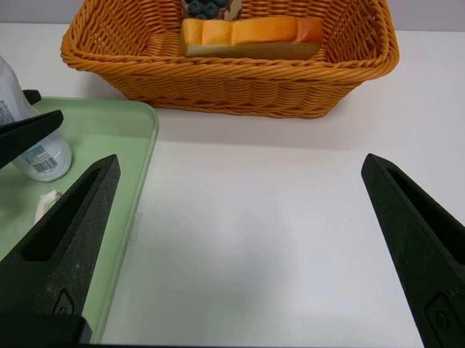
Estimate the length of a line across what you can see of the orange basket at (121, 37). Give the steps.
Physical span ≈ 28.4 cm
Edge pixels: (63, 58), (398, 58)
Apparent span = 398 - 63 = 335 px
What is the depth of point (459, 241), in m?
0.076
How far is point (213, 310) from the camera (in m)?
0.239
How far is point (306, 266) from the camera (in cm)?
25.4
